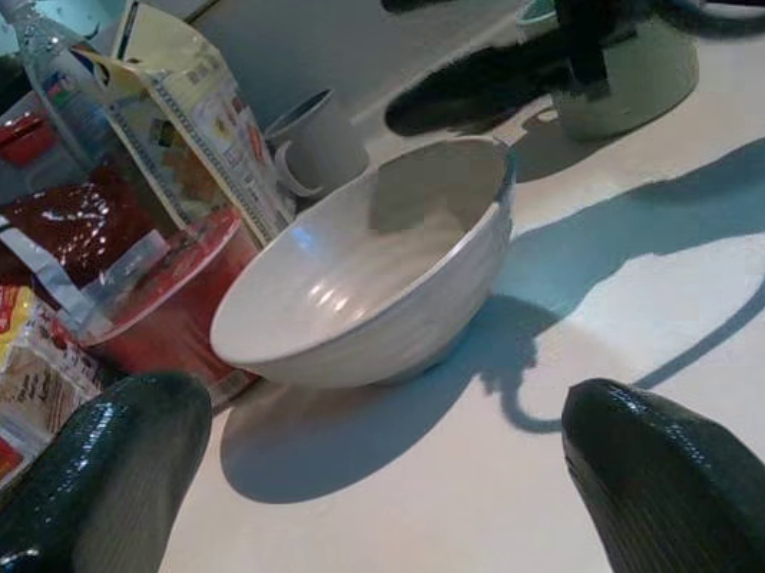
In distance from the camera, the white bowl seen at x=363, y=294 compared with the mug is closer.
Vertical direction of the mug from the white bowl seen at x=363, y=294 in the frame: up
